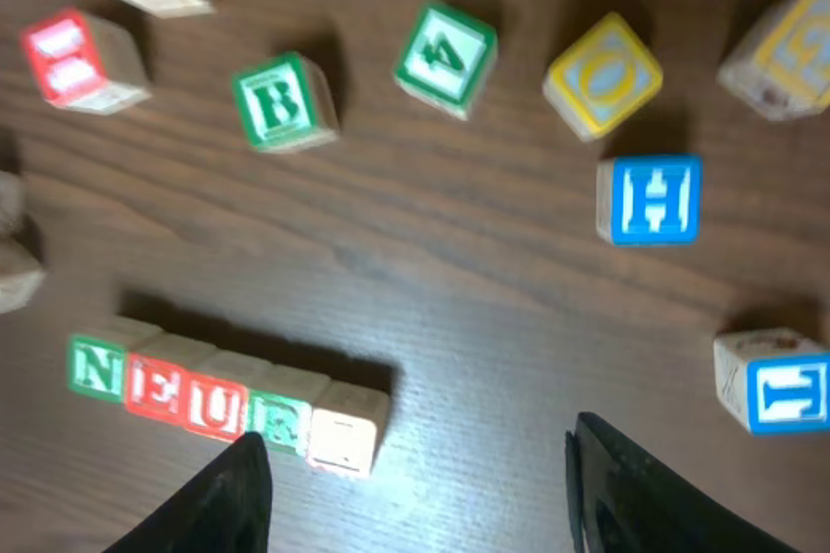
how much do we translate the arm in the plane at right angles to the fingers to target the yellow cube seen at <603, 80>
[A] right 6.9 cm; down 5.9 cm
[B] left 6.9 cm; up 5.9 cm
[C] right 6.9 cm; up 5.9 cm
[D] left 6.9 cm; down 5.9 cm
[C] right 6.9 cm; up 5.9 cm
Lateral offset direction of the block seen at <776, 369> relative to the TCP: left or right?
[A] left
[B] right
[B] right
How much do the fingers need to go left or right to get in line with the small pale wooden cube seen at <352, 407>?
[A] left 2.5 cm
[B] right 2.5 cm
[A] left 2.5 cm
Is the gripper going to be short of the yellow cube seen at <603, 80> even after moving 8 cm in the direction it points?
[A] No
[B] Yes
[B] Yes
Forward distance along the approach axis, fingertips to the small pale wooden cube seen at <352, 407>?
[A] 5.7 cm
[B] 23.4 cm
[C] 11.5 cm
[D] 47.5 cm
[C] 11.5 cm
